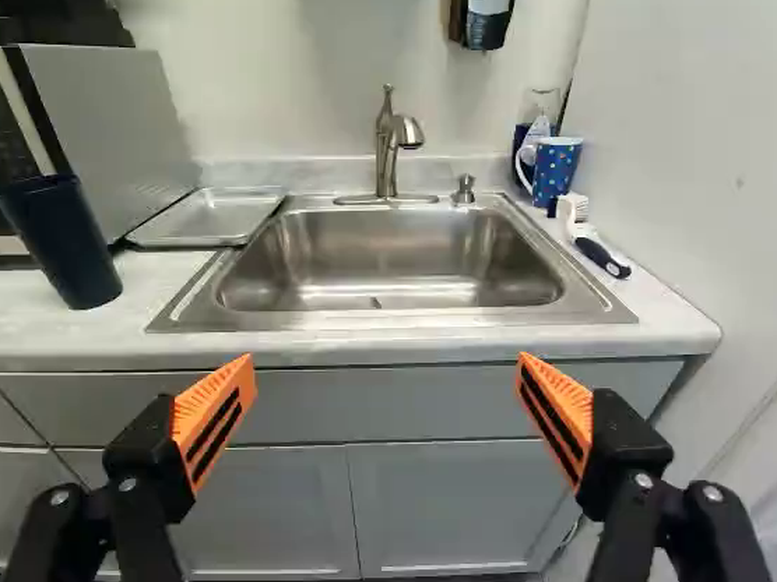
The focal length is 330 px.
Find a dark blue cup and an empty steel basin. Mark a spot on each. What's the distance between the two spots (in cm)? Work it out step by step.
Dark blue cup: pixel (63, 243), depth ≈ 41.7 cm
Empty steel basin: pixel (390, 271), depth ≈ 86.6 cm
Difference in the image plane ≈ 42.4 cm
Depth difference = 86.6 − 41.7 = 44.9 cm
Distance = √(difference in the image plane² + depth difference²) = √(42.4² + 44.9²) = 61.8 cm
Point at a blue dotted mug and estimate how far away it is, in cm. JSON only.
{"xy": [555, 170], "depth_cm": 72.2}
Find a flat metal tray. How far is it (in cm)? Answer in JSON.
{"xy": [211, 219], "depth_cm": 73.7}
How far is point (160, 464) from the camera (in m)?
0.108
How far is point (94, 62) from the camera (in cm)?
52.8
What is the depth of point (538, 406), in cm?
15.6
